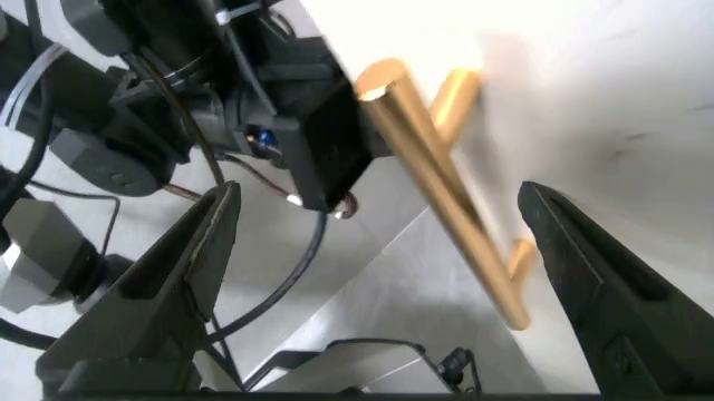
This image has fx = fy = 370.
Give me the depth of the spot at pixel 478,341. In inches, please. That's 28.1 in.
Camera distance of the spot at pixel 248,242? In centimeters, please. Depth: 74.7 cm.
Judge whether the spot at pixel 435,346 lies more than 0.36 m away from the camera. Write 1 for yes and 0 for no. 1
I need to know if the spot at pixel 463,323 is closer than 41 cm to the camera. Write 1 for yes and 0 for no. 0
